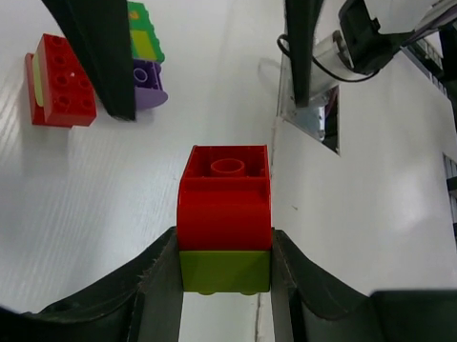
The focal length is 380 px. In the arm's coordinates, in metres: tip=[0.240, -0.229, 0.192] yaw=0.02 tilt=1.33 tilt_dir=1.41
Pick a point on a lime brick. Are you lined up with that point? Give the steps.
Lime brick: at (224, 271)
Going straight down, the gripper lands at: (227, 238)
Gap right in the image ≈ -0.007 m
Gap up in the image ≈ -0.016 m
Image right, in the arm's axes = (cos(yaw), sin(yaw)) = (cos(0.02), sin(0.02)) = (1.000, 0.020)
Image up, in the arm's axes = (-sin(yaw), cos(yaw)) = (-0.020, 1.000)
Move = gap right × image right + gap up × image up = -0.007 × (1.000, 0.020) + (-0.016) × (-0.020, 1.000) = (-0.007, -0.016) m
Goal = tip + move = (0.240, -0.229) + (-0.007, -0.016) = (0.233, -0.245) m
Distance to move = √((-0.007)² + (-0.016)²) = 0.017 m
Lined up (within 0.02 m)? 0.017 < 0.02, so yes
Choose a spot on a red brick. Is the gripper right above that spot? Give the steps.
Red brick: at (224, 196)
Going straight down, the gripper lands at: (227, 238)
Gap right in the image ≈ -0.016 m
Gap up in the image ≈ 0.007 m
Image right, in the arm's axes = (cos(yaw), sin(yaw)) = (cos(0.02), sin(0.02)) = (1.000, 0.020)
Image up, in the arm's axes = (-sin(yaw), cos(yaw)) = (-0.020, 1.000)
Move = gap right × image right + gap up × image up = -0.016 × (1.000, 0.020) + 0.007 × (-0.020, 1.000) = (-0.016, 0.007) m
Goal = tip + move = (0.240, -0.229) + (-0.016, 0.007) = (0.224, -0.222) m
Distance to move = √((-0.016)² + 0.007²) = 0.017 m
Lined up (within 0.02 m)? 0.017 < 0.02, so yes
